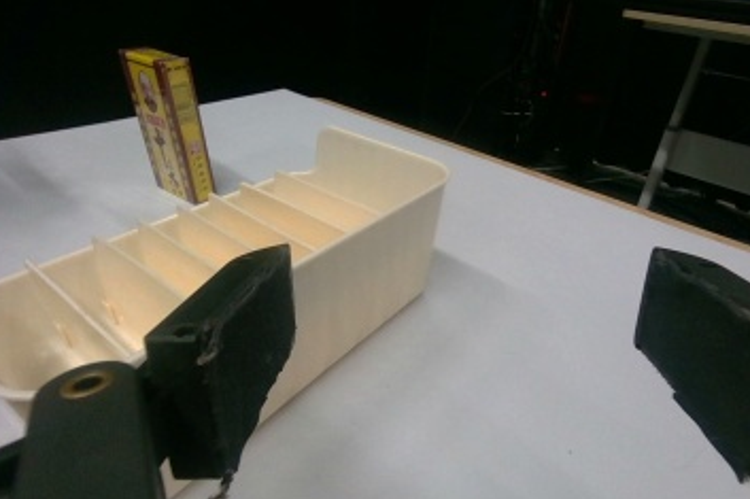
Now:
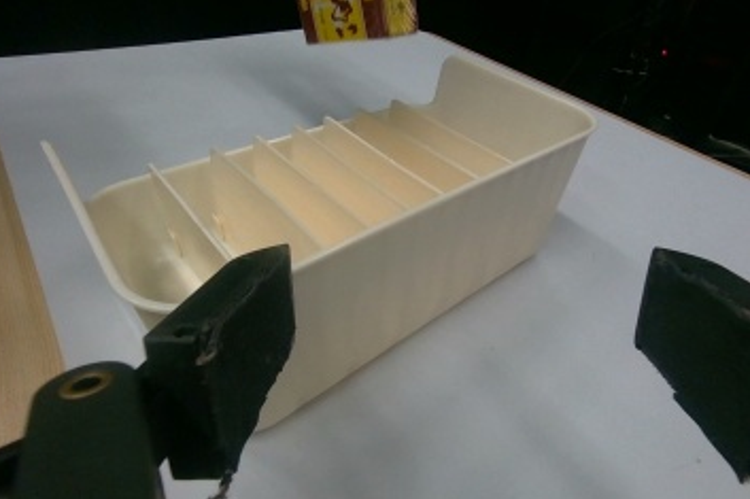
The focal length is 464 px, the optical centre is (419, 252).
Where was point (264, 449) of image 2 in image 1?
out of view
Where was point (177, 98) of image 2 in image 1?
[60, 188]
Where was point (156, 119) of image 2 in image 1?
[37, 212]
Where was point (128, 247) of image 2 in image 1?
[7, 346]
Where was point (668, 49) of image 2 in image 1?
[546, 91]
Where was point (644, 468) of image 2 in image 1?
[527, 468]
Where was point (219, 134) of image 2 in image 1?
[108, 220]
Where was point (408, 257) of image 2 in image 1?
hidden
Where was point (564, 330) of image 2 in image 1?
[452, 358]
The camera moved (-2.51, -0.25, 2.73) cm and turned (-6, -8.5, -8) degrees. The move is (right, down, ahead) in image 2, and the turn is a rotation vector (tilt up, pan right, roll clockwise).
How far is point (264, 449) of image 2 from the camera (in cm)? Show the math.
Same point in image 1: out of view, so can't triangulate
Depth ≈ 18.8 cm
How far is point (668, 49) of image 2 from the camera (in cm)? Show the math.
Same point in image 1: (546, 91)
Lens distortion: small
Without the rotation = (546, 91) rotated by (6, 8.5, 8) degrees = (659, 50)
Parallax in x = 659 − 668 = -9 px, too small to triangulate
Depth ≈ 167.6 cm
